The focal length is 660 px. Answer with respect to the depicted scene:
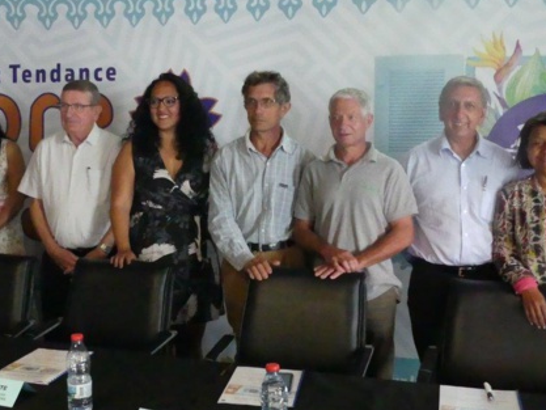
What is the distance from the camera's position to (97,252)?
9.47 ft

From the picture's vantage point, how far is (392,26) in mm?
3008

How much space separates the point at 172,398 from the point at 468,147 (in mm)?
1597

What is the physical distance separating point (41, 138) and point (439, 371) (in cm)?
232

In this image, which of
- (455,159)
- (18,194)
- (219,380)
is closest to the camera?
(219,380)

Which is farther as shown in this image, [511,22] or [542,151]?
[511,22]

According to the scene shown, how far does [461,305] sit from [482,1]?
4.66ft

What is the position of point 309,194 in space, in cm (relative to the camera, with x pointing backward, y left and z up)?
(-269, -15, 4)

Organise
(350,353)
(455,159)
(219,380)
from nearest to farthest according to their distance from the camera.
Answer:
1. (219,380)
2. (350,353)
3. (455,159)

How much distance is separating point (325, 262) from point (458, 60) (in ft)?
3.71

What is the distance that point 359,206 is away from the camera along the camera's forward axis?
100 inches

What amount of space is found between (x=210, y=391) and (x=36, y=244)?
2.12 m

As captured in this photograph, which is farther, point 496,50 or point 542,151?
point 496,50

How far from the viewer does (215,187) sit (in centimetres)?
271

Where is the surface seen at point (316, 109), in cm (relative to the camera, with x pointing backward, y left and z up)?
(-311, -20, 44)

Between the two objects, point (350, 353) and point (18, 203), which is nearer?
point (350, 353)

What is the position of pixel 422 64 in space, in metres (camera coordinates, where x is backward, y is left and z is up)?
(-3.00, -0.66, 0.62)

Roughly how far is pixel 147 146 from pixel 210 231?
0.47 m

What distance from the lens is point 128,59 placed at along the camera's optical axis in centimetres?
330

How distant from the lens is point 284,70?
123 inches

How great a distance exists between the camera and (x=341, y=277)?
7.66 ft

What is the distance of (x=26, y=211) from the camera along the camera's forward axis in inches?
130

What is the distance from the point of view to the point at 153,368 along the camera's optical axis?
193 centimetres
